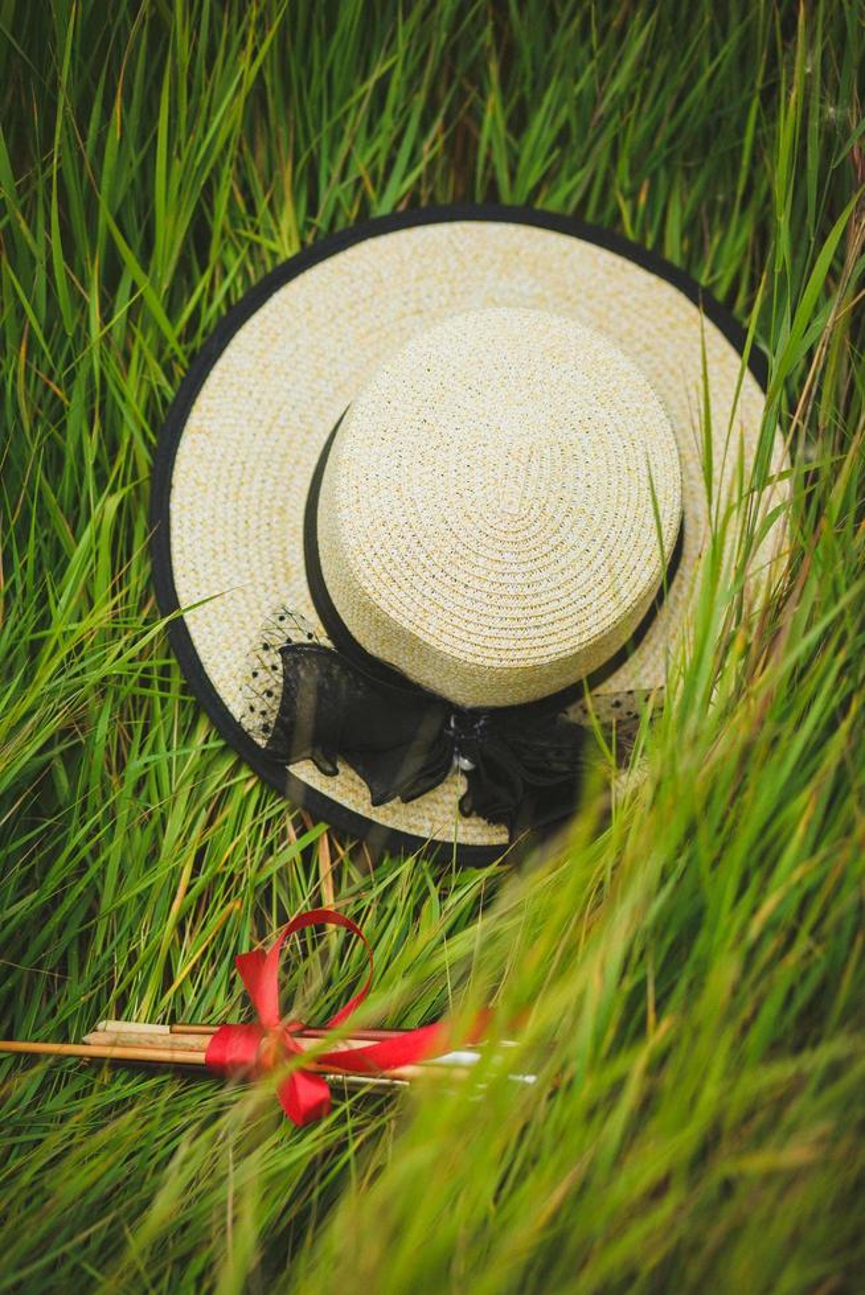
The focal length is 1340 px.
Prompt: Let's figure out how wide the hat crown is.
Response: 188 millimeters

Prompt: Estimate the distance that separates the black lace bow at 425,739 and the red ribbon at 282,1040.
Response: 183 millimeters

Prompt: Camera distance of the red ribbon?
Response: 735 millimeters

Prompt: depth of the black lace bow at 425,739
Response: 753 millimeters

